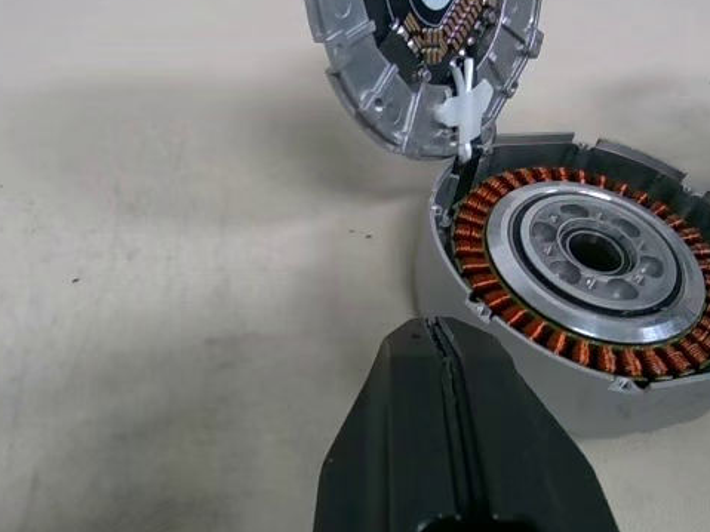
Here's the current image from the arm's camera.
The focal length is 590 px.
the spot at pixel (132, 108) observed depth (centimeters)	22.1
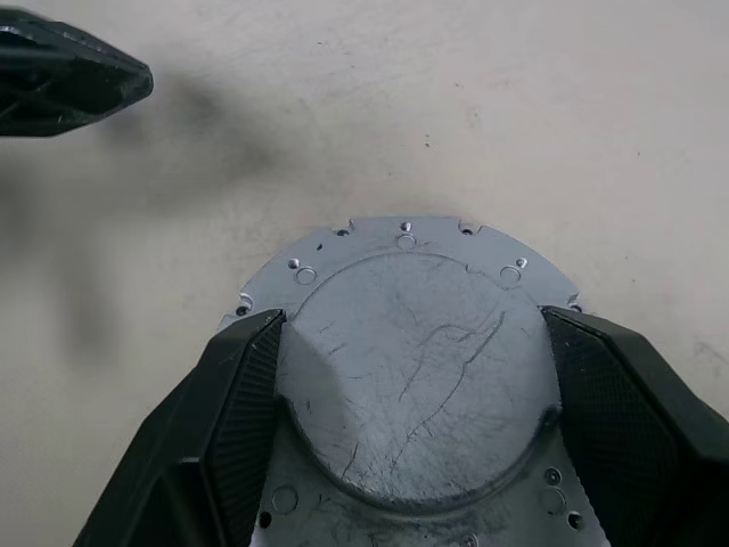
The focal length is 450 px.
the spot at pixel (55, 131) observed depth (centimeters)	12.6
